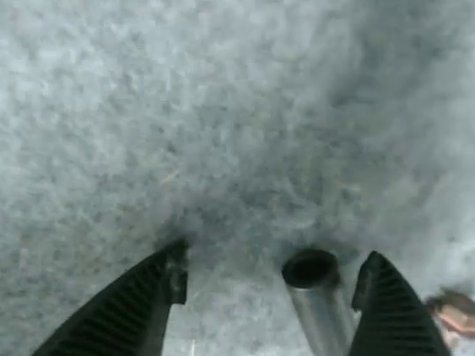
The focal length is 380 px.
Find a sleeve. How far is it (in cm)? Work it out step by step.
Position in the image: (316, 304)
Edges: (297, 314), (343, 296)
Size in the image = √((343 - 297)² + (314 - 296)²) = 49 px
Actual size ≈ 1.6 cm
Distance = focal length · actual size / size in the image = 380 · 1.6 / 49 = 12.4 cm
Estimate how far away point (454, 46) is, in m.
0.116
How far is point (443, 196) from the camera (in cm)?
13.4
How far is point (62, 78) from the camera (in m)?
0.091
